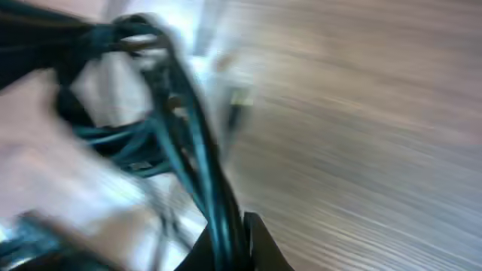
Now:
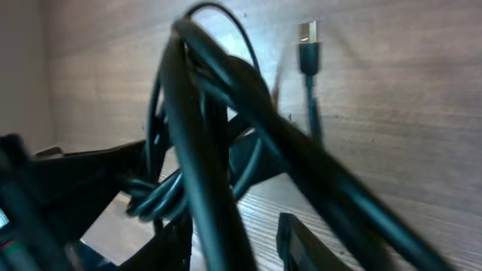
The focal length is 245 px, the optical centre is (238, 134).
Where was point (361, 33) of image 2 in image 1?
[281, 26]
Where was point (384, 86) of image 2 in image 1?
[288, 69]
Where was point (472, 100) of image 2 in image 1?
[336, 91]
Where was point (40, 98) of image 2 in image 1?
out of view
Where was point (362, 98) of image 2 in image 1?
[271, 75]
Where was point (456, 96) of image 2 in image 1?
[328, 86]
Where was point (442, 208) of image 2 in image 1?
[305, 165]
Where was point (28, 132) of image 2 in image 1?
out of view
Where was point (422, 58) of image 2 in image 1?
[314, 55]
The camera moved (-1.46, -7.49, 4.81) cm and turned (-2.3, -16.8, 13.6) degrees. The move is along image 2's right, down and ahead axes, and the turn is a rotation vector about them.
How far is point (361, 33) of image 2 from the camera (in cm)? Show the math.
In image 1: (281, 26)
Lens distortion: small
Corrected for the turn = (281, 26) rotated by (2.3, 16.8, -13.6) degrees = (330, -13)
Disparity in y = -13 - 33 = -46 px
Pixels from centre = -13 - 134 = -147 px
Depth = (focal length * move down - pixels from centre * move ahead) / disparity = (245 * (-7.49) - (-147) * 4.81) / (-46) = (-1835.05 - (-707.07)) / (-46) = -1127.98 / (-46) = 24.5 cm
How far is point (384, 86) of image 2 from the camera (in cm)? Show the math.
In image 1: (288, 69)
Lens distortion: small
Corrected for the turn = (288, 69) rotated by (2.3, 16.8, -13.6) degrees = (350, 31)
Disparity in y = 31 - 86 = -55 px
Pixels from centre = 31 - 134 = -103 px
Depth = (focal length * move down - pixels from centre * move ahead) / disparity = (245 * (-7.49) - (-103) * 4.81) / (-55) = (-1835.05 - (-495.43)) / (-55) = -1339.62 / (-55) = 24.4 cm
